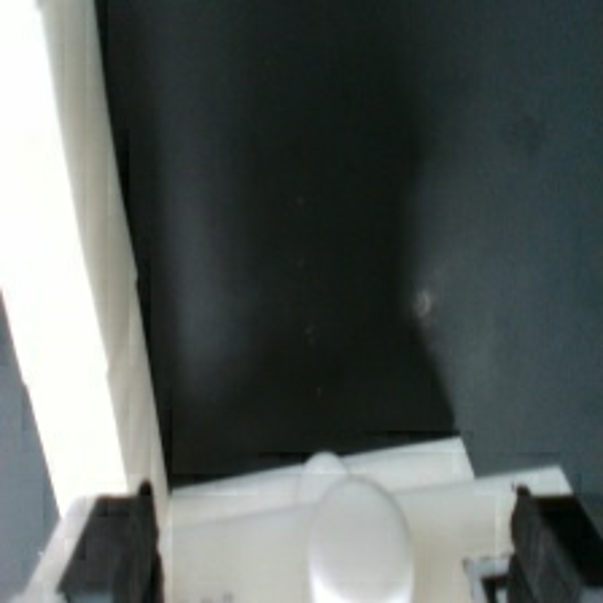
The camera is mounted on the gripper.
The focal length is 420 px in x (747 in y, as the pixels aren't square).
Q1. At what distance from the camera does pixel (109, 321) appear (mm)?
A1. 115mm

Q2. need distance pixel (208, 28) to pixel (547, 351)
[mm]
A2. 137mm

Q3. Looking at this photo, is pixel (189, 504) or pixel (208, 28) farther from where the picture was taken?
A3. Pixel (189, 504)

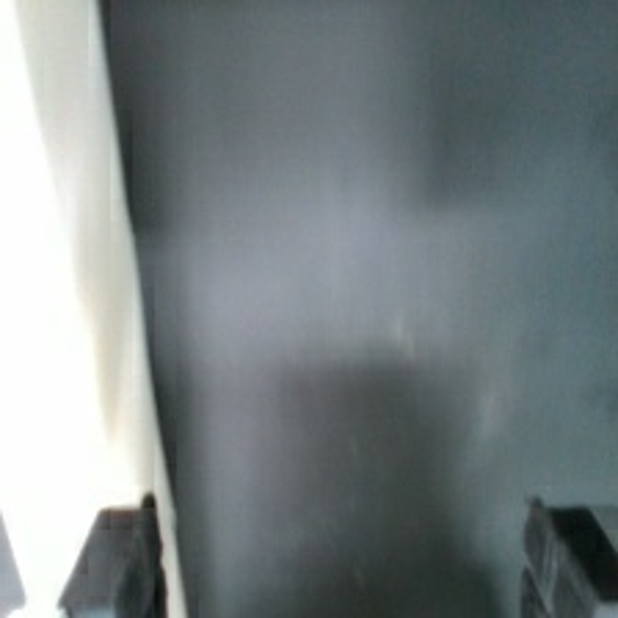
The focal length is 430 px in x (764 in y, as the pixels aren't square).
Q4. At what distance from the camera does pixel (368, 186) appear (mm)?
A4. 104mm

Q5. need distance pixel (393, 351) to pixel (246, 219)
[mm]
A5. 44mm

